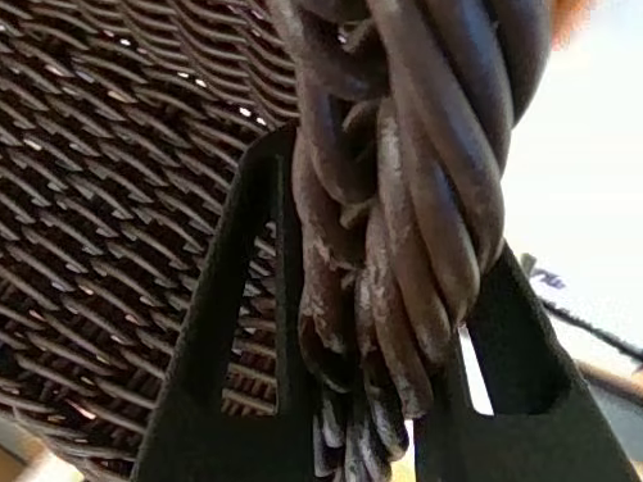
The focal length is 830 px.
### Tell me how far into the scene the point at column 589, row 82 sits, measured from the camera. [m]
0.362

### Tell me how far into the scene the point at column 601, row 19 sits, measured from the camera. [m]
0.338

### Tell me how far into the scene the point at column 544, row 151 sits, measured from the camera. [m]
0.393

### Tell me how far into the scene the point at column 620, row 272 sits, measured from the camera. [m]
0.414

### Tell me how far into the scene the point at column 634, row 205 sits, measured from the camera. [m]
0.390

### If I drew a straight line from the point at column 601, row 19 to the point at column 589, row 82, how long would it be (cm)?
3.2

